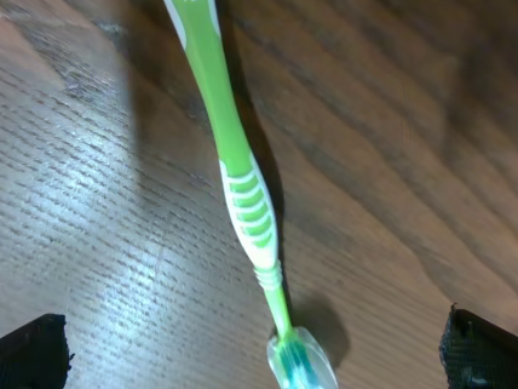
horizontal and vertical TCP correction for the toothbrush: right: 20 mm, down: 44 mm
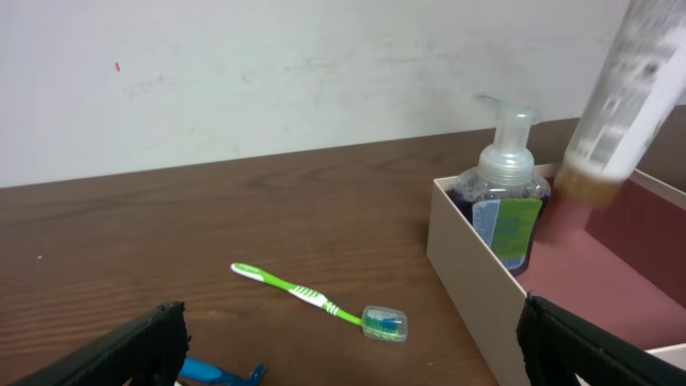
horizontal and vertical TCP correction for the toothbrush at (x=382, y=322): right: 30 mm, down: 142 mm
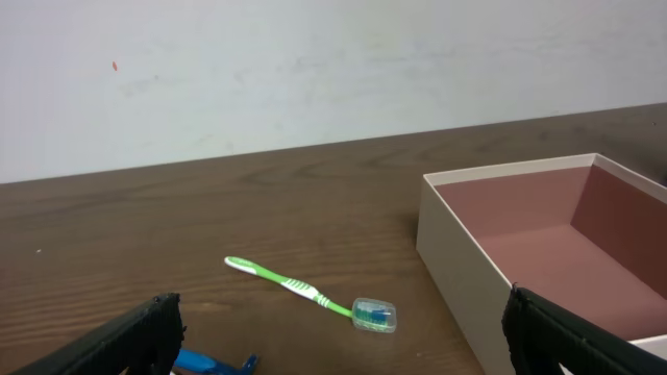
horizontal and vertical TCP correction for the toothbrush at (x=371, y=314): right: 30 mm, down: 143 mm
